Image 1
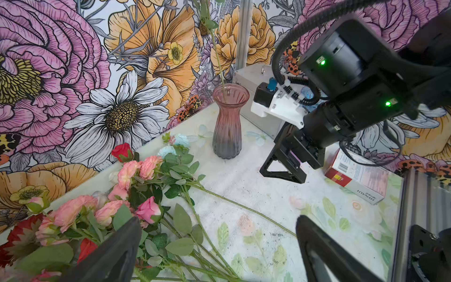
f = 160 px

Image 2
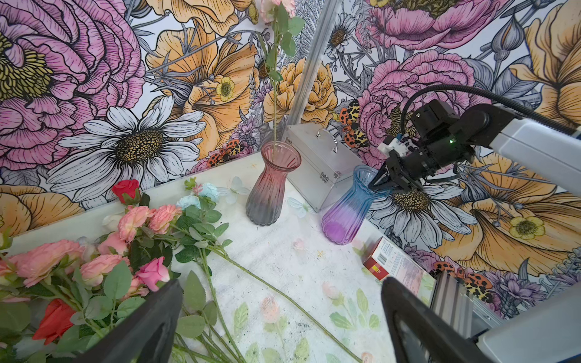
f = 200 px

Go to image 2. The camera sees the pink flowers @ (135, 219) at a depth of 405 mm.
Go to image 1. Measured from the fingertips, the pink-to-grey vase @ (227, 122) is 365 mm away.
